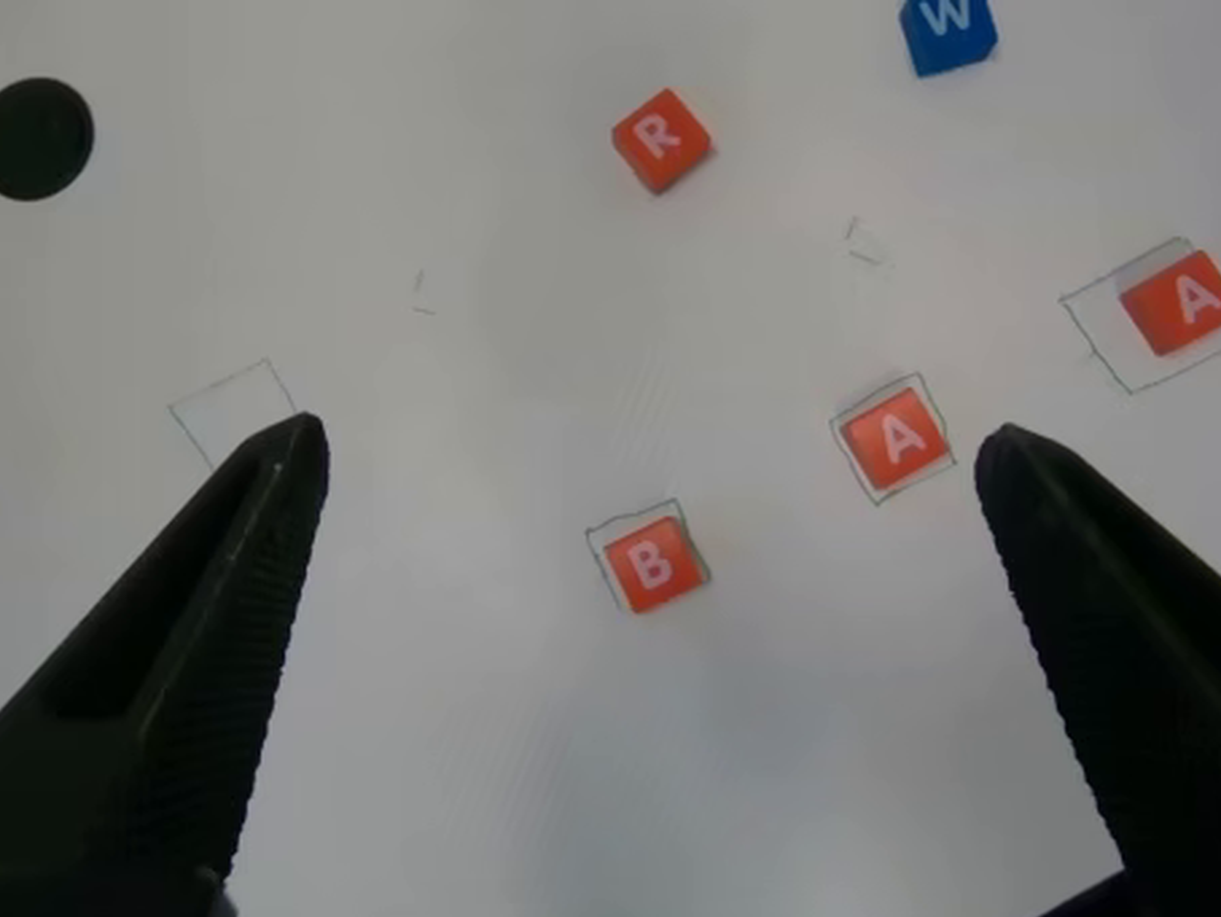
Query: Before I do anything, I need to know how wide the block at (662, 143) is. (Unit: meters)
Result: About 0.033 metres.
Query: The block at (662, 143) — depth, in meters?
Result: About 0.355 metres.
